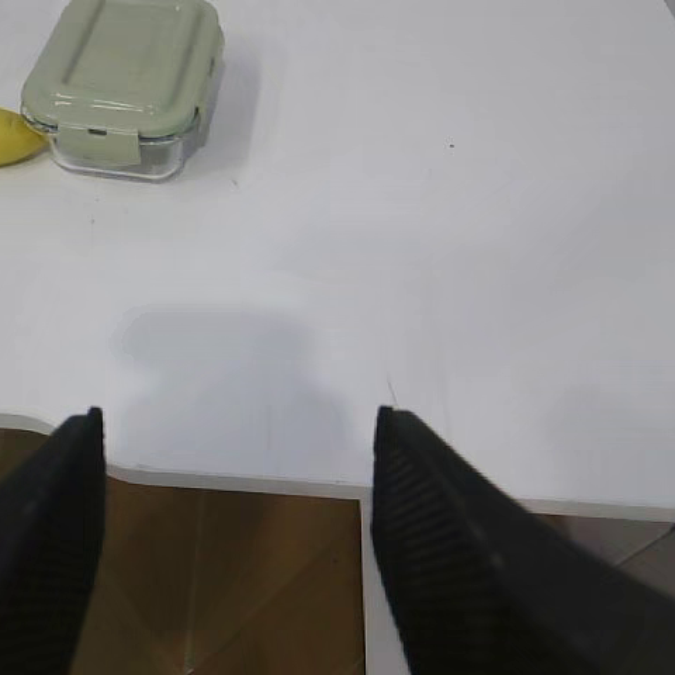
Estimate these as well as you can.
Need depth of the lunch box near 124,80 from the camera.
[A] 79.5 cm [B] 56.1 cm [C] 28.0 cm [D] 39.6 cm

D

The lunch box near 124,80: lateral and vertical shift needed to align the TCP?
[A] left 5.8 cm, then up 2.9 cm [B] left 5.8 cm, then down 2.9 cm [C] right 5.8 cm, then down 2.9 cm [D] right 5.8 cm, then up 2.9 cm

A

